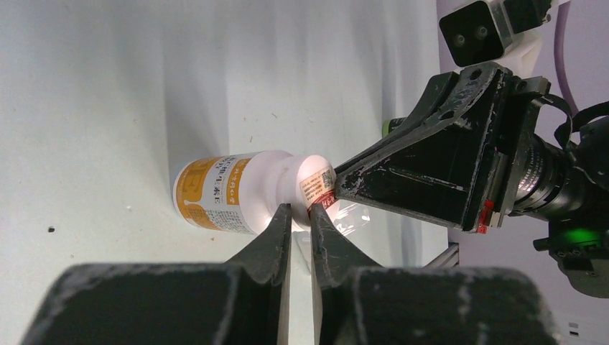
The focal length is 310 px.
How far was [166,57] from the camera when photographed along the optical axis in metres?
0.21

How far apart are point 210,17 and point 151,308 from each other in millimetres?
247

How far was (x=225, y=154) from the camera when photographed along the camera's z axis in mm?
241

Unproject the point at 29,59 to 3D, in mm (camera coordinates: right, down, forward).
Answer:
(-137, -56, 151)

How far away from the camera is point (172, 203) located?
206 millimetres

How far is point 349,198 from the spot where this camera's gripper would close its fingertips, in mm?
33

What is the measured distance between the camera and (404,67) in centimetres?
54.0

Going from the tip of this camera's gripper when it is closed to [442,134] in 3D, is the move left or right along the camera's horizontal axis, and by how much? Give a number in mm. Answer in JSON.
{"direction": "right", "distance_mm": 82}

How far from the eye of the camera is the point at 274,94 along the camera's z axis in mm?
285

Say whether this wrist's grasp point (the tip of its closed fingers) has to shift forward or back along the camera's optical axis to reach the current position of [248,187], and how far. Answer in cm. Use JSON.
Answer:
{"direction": "forward", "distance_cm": 1.9}

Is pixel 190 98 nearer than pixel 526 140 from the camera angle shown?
No

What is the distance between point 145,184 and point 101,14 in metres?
0.10

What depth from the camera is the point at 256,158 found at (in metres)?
0.18

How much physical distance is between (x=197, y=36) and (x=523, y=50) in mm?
222

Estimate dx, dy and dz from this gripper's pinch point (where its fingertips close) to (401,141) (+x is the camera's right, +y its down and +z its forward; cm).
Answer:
(5.6, -3.7, 3.0)

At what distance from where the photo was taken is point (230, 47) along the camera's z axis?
0.812 ft

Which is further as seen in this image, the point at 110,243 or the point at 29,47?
the point at 110,243

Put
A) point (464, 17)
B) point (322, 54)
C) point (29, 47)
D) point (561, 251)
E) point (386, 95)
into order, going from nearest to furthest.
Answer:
point (29, 47) → point (464, 17) → point (561, 251) → point (322, 54) → point (386, 95)

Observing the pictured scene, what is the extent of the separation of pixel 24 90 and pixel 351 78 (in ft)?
1.06

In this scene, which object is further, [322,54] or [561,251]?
[322,54]

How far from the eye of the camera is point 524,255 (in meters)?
0.69

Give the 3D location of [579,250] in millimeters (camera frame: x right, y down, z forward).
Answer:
(200, 57, 223)

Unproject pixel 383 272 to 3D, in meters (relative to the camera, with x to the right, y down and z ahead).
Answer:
(0.008, 0.011, 0.034)

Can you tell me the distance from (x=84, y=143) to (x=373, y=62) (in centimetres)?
38.0

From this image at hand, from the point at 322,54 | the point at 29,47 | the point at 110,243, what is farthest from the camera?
the point at 322,54

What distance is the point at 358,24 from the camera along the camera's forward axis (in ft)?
1.36

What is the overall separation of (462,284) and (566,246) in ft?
0.88
